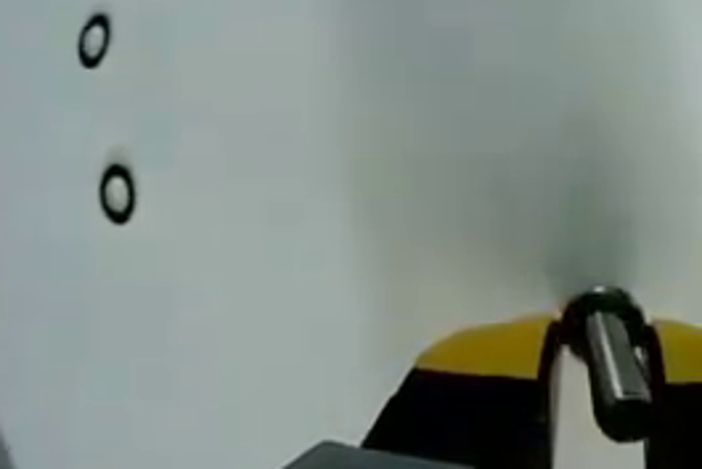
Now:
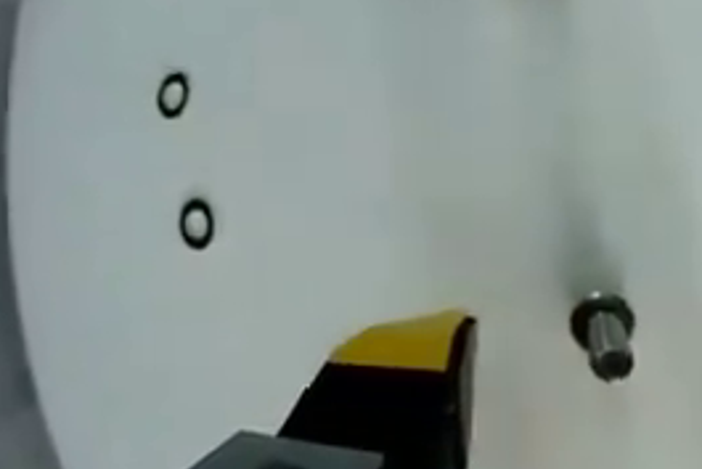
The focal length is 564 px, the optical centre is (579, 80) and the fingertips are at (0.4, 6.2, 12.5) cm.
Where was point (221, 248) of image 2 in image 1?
[144, 223]
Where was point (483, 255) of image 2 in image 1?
[452, 228]
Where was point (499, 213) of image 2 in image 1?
[472, 173]
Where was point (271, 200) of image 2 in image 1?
[202, 165]
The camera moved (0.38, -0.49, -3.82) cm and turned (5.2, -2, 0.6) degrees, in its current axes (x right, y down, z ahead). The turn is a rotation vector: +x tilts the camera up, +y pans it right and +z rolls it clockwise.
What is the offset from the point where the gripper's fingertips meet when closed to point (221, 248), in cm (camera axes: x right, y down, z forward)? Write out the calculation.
Same point in image 1: (144, 223)
Lens distortion: too large to triangulate
Depth ≈ 16.7 cm
Right of the camera ≈ -12.9 cm
Down from the camera ≈ 6.1 cm
From the fingertips = (right, down, depth) − fingertips = (-12.9, 6.1, 16.7) − (0.4, 6.2, 12.5) = (-13.3, -0.1, 4.2) cm
Between the fingers? no
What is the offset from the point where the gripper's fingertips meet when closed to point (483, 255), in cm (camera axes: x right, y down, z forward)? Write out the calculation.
Same point in image 1: (452, 228)
Lens distortion: small
With the camera's turn undone = (452, 228) rotated by (-5.2, 2, -0.6) degrees = (471, 284)
Parallax in y = 284 − 255 = 29 px
Pixels from centre = 284 − 80 = 204 px
Depth = (focal length × move down − pixels from centre × move ahead) ÷ parallax = (564 × (-0.49) − 204 × (-3.82)) ÷ 29 = (-276.36 − (-779.28)) ÷ 29 = 502.92 ÷ 29 = 17.3 cm
Right of the camera ≈ -3.1 cm
Down from the camera ≈ 5.6 cm
From the fingertips = (right, down, depth) − fingertips = (-3.1, 5.6, 17.3) − (0.4, 6.2, 12.5) = (-3.5, -0.6, 4.8) cm
Between the fingers? no
